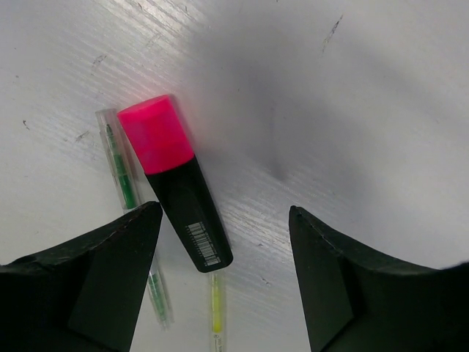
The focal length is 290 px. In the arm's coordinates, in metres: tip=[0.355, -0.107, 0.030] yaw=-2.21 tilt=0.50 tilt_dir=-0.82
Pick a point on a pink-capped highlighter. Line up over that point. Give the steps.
Pink-capped highlighter: pixel (176, 187)
Spot straight below the gripper: (221, 195)
Offset right in the picture ≈ -0.023 m
Offset up in the picture ≈ 0.013 m
Picture right, in the arm's axes = (cos(yaw), sin(yaw)) = (cos(-2.21), sin(-2.21)) = (-0.597, -0.803)
Picture up, in the arm's axes = (-sin(yaw), cos(yaw)) = (0.803, -0.597)
Move = offset right × picture right + offset up × picture up = -0.023 × (-0.597, -0.803) + 0.013 × (0.803, -0.597) = (0.024, 0.011) m
Goal = tip + move = (0.355, -0.107) + (0.024, 0.011) = (0.379, -0.096) m
Length of the move = √(0.024² + 0.011²) = 0.026 m
Lined up before moving (within 0.02 m)? 0.026 ≥ 0.02, so no
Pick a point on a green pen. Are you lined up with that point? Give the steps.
Green pen: pixel (121, 172)
Spot straight below the gripper: (221, 195)
Offset right in the picture ≈ -0.053 m
Offset up in the picture ≈ 0.016 m
Picture right, in the arm's axes = (cos(yaw), sin(yaw)) = (cos(-2.21), sin(-2.21)) = (-0.597, -0.803)
Picture up, in the arm's axes = (-sin(yaw), cos(yaw)) = (0.803, -0.597)
Move = offset right × picture right + offset up × picture up = -0.053 × (-0.597, -0.803) + 0.016 × (0.803, -0.597) = (0.044, 0.033) m
Goal = tip + move = (0.355, -0.107) + (0.044, 0.033) = (0.399, -0.074) m
Length of the move = √(0.044² + 0.033²) = 0.055 m
Lined up (within 0.02 m)? 0.055 ≥ 0.02, so no
